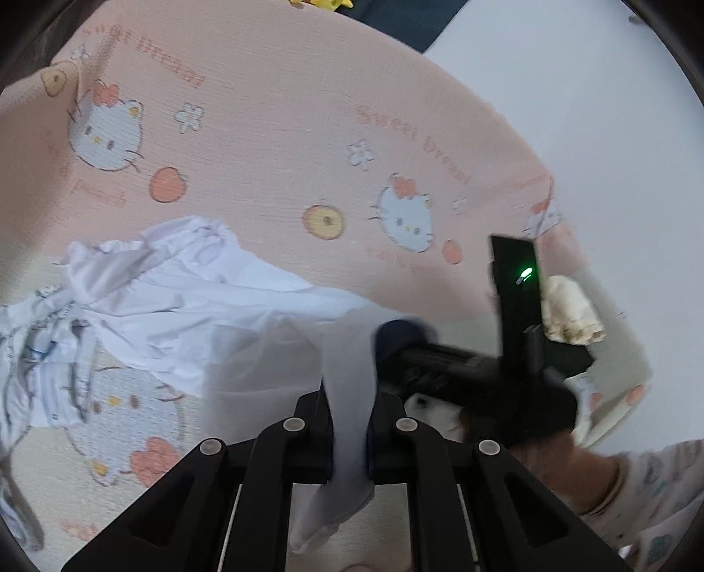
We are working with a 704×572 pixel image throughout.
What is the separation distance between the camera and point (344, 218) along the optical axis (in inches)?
16.77

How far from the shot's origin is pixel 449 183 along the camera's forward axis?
1.782ft

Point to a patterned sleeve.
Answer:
(651, 484)

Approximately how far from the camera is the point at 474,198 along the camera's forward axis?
59.7cm

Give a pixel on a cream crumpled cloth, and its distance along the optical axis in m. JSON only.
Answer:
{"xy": [568, 313], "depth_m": 0.390}

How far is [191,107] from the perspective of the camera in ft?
0.994

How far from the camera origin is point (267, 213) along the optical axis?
372 mm

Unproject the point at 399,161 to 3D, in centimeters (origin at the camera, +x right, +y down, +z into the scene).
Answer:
(9.7, -26.0, 45.9)

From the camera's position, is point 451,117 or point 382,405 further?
point 451,117

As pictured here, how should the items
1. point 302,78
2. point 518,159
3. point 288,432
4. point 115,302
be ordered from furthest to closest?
point 518,159 > point 302,78 > point 115,302 > point 288,432

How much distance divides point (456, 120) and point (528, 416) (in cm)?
59.6

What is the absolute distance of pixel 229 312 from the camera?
0.829 feet

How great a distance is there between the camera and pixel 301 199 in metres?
0.401

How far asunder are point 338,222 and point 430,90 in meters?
0.356

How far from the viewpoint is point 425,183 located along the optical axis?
1.671 ft

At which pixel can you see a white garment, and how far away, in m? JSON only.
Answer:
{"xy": [198, 308], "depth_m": 0.240}

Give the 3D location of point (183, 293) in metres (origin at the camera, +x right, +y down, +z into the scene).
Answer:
(-0.168, -0.006, 0.241)

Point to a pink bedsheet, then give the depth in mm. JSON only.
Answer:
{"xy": [264, 145], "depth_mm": 370}

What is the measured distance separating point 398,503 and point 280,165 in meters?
0.474

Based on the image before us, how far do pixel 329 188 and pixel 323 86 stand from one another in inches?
7.43

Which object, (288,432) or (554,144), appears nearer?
(288,432)
